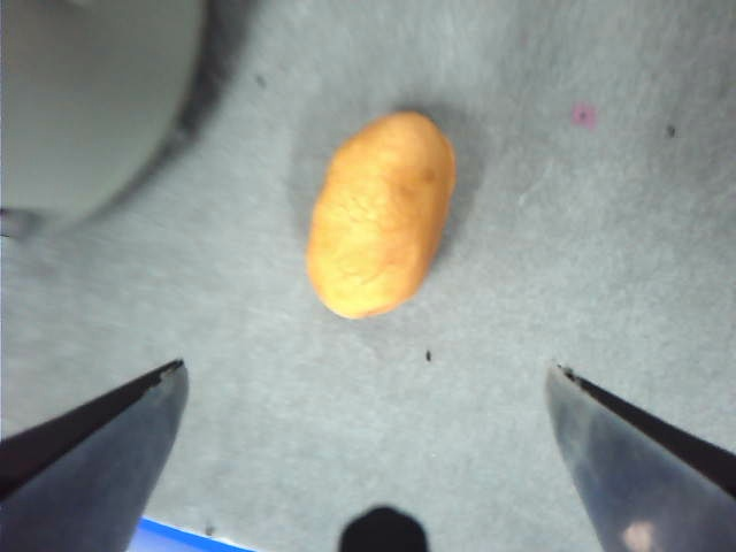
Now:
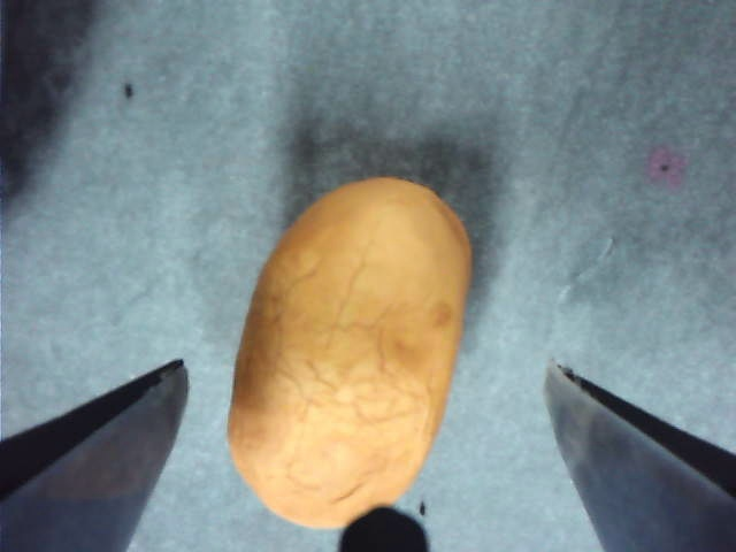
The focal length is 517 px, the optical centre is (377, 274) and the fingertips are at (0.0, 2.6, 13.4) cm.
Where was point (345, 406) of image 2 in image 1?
[372, 222]
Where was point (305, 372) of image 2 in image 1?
[351, 203]
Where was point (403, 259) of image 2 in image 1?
[406, 143]
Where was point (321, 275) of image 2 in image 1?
[361, 153]
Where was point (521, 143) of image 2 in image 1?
[492, 103]
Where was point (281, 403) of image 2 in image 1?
[337, 222]
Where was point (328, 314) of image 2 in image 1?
[364, 171]
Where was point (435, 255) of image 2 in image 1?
[425, 144]
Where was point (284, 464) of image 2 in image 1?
[337, 260]
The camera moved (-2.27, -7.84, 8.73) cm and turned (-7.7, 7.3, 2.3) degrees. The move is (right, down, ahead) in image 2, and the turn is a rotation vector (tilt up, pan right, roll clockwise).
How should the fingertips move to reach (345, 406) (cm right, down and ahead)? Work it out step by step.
Match in image 1: (372, 222)
Lens distortion: small
Corrected for the turn = (372, 222) rotated by (7.7, -7.3, -2.3) degrees = (301, 151)
Shift in y = 151 − 406 = -255 px
Pixels from centre = 151 − 274 = -123 px
Depth = (focal length × move down − pixels from centre × move ahead) / shift = (517 × (-7.84) − (-123) × 8.73) / (-255) = (-4053.28 − (-1073.79)) / (-255) = -2979.49 / (-255) = 11.7 cm
Right of the camera = (x − centre x) × depth / focal length = (345 − 377) × 11.7 / 517 = -0.7 cm
Down from the camera = (y − centre y) × depth / focal length = (406 − 274) × 11.7 / 517 = 3.0 cm
Offset = (right, down, depth) − fingertips = (-0.7, 3.0, 11.7) − (0.0, 2.6, 13.4) = (-0.7, 0.4, -1.7) cm
Would closing now pinch that exact spot? yes
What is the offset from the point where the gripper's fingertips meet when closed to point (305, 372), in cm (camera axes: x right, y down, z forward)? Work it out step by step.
Match in image 1: (351, 203)
Lens distortion: small
Corrected for the turn = (351, 203) rotated by (7.7, -7.3, -2.3) degrees = (278, 131)
Shift in y = 131 − 372 = -241 px
Pixels from centre = 131 − 274 = -143 px
Depth = (focal length × move down − pixels from centre × move ahead) / shift = (517 × (-7.84) − (-143) × 8.73) / (-241) = (-4053.28 − (-1248.39)) / (-241) = -2804.89 / (-241) = 11.6 cm
Right of the camera = (x − centre x) × depth / focal length = (305 − 377) × 11.6 / 517 = -1.6 cm
Down from the camera = (y − centre y) × depth / focal length = (372 − 274) × 11.6 / 517 = 2.2 cm
Offset = (right, down, depth) − fingertips = (-1.6, 2.2, 11.6) − (0.0, 2.6, 13.4) = (-1.6, -0.4, -1.8) cm
Would closing now pinch that exact spot? yes
